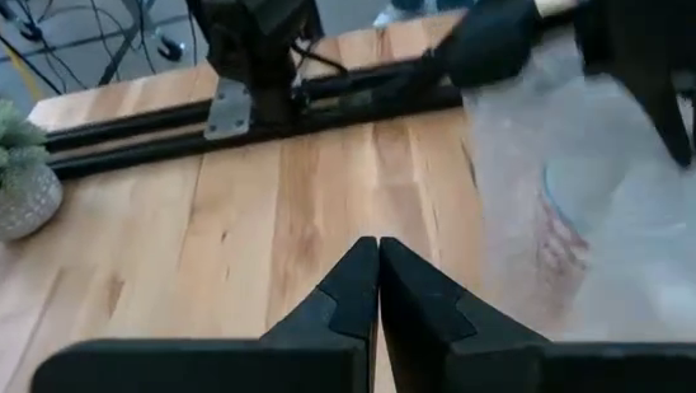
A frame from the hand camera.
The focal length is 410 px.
<question>What is the depth value of pixel x=313, y=115?
A. 88.3 cm
B. 43.7 cm</question>
<answer>B</answer>
<question>Find the depth of pixel x=304, y=251.
A. 11.4 cm
B. 35.6 cm
C. 20.1 cm</question>
<answer>B</answer>
<question>How far does pixel x=118, y=379 lie from the point of view of this shot?
A. 3.4 cm
B. 6.9 cm</question>
<answer>A</answer>
<question>Quick one: pixel x=187, y=127 nearer the lens than pixel x=168, y=263?
A. Yes
B. No</question>
<answer>B</answer>
<question>camera to pixel x=112, y=131 longer than camera to pixel x=89, y=288?
A. Yes
B. No</question>
<answer>A</answer>
<question>Could you work out the distance between pixel x=118, y=379 and pixel x=313, y=115?
A. 41.6 cm
B. 60.5 cm
C. 28.6 cm</question>
<answer>A</answer>
